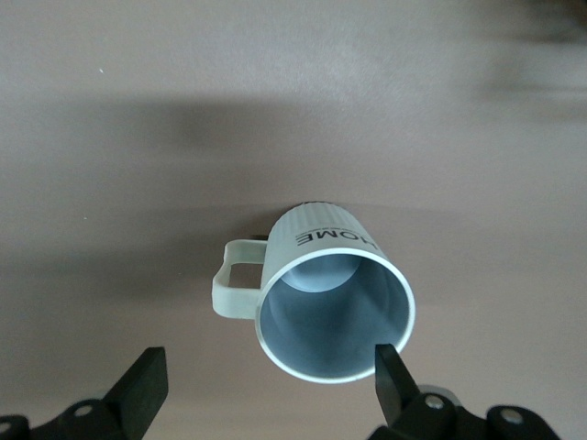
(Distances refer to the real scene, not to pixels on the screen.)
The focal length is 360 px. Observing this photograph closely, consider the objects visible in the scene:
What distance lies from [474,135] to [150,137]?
0.223 metres

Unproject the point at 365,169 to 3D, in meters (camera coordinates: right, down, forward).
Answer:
(0.049, -0.037, 0.252)

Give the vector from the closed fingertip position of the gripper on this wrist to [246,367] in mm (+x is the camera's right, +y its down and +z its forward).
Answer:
(-32, 66, 140)

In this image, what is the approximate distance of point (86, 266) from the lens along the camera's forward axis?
268 millimetres

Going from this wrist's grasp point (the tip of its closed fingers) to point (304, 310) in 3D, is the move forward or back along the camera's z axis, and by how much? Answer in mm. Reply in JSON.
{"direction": "forward", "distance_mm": 89}

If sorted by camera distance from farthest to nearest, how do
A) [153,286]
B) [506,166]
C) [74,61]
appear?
[153,286]
[506,166]
[74,61]

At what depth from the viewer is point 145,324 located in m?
0.286

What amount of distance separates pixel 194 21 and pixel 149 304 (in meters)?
0.207

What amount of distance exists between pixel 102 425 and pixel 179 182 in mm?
178

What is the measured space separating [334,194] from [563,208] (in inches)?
6.95

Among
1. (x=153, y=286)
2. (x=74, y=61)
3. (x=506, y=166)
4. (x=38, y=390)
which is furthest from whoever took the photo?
(x=38, y=390)

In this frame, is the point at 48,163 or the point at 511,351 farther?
the point at 511,351

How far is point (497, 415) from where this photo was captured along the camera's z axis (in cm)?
9.6

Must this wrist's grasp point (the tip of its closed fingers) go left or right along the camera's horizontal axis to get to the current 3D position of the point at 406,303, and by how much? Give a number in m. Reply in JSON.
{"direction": "right", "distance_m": 0.070}

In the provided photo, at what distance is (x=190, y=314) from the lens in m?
0.285

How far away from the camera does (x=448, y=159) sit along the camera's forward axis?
25.2cm

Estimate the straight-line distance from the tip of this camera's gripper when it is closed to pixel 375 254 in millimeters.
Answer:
67

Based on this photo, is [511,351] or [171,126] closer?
[171,126]

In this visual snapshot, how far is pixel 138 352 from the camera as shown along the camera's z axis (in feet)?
0.968

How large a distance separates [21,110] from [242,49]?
15.0cm

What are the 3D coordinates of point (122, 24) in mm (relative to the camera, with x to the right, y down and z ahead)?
(-106, -121, 216)

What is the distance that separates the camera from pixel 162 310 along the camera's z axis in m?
0.282

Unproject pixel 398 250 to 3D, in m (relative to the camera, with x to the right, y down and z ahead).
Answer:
(0.079, 0.023, 0.274)

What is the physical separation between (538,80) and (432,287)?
0.542 ft

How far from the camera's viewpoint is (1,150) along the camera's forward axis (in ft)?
0.777

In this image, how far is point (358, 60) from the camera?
22.8 cm
